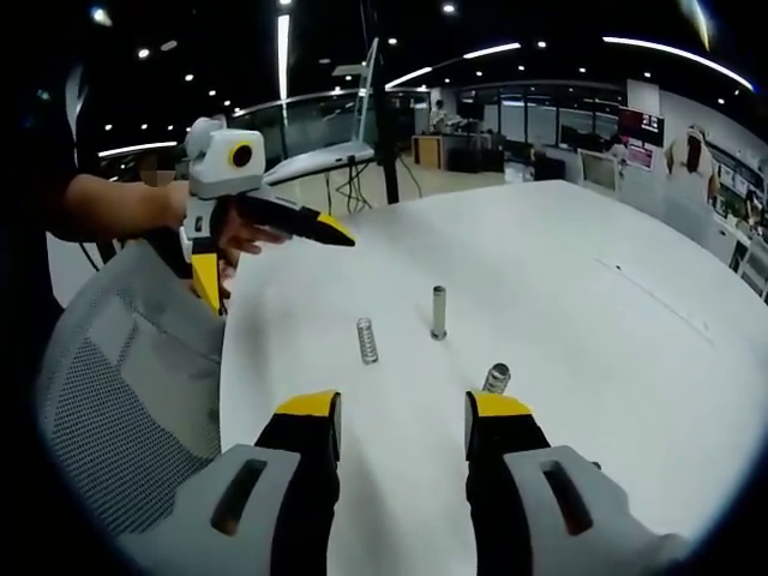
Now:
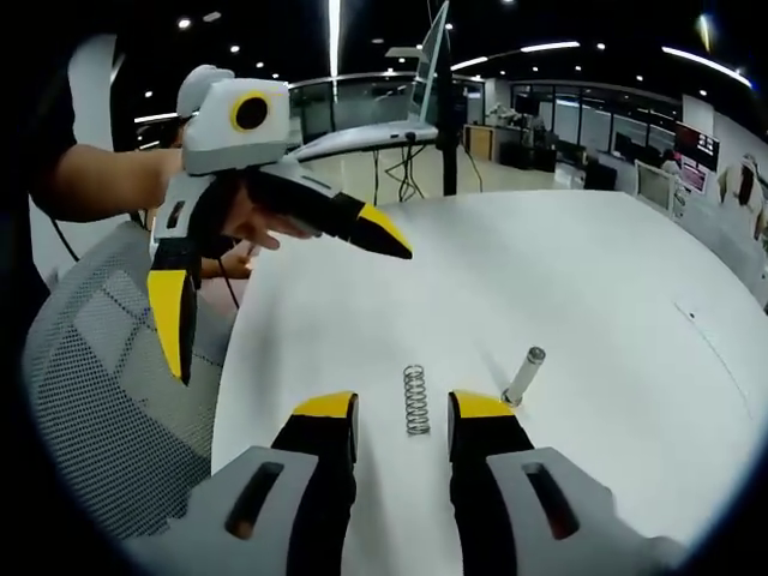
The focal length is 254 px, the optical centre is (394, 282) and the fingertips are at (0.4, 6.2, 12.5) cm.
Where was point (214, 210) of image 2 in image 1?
[215, 226]
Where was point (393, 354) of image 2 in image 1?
[359, 342]
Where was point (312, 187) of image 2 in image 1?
[284, 204]
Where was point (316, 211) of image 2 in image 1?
[287, 221]
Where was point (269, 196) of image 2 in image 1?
[253, 213]
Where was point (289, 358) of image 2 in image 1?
[276, 351]
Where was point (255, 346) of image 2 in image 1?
[245, 341]
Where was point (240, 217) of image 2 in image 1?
[231, 231]
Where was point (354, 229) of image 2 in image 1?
[316, 232]
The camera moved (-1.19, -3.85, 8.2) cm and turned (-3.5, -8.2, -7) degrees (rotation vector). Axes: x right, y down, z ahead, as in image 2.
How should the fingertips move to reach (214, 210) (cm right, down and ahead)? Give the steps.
Match in image 1: (215, 226)
Lens distortion: too large to triangulate
Depth by eye ≈ 14.2 cm
Right of the camera ≈ -12.8 cm
Down from the camera ≈ -5.1 cm
From the fingertips = (right, down, depth) - fingertips = (-12.8, -5.1, 14.2) - (0.4, 6.2, 12.5) = (-13.2, -11.3, 1.7) cm
Between the fingers? no
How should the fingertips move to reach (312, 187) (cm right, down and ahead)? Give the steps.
Match in image 1: (284, 204)
Lens distortion: too large to triangulate
Depth by eye ≈ 16.4 cm
Right of the camera ≈ -5.8 cm
Down from the camera ≈ -6.7 cm
From the fingertips = (right, down, depth) - fingertips = (-5.8, -6.7, 16.4) - (0.4, 6.2, 12.5) = (-6.2, -12.9, 3.9) cm
Between the fingers? no
